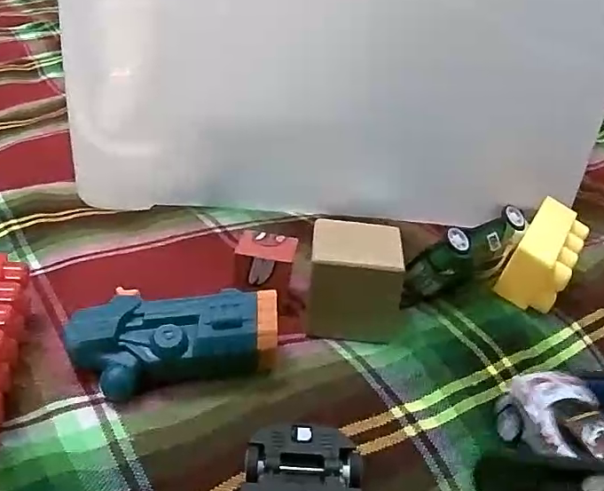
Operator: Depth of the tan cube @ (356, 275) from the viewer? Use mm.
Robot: It's roughly 203mm from the lens.
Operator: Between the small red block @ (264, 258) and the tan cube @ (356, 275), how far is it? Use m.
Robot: I get 0.031m.
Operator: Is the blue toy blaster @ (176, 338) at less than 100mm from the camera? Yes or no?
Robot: No
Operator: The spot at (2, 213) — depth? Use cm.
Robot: Somewhere near 27.8cm.
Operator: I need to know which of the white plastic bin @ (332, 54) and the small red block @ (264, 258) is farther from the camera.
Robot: My answer is the white plastic bin.
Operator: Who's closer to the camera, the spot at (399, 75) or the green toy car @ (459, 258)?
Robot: Should be the green toy car @ (459, 258).
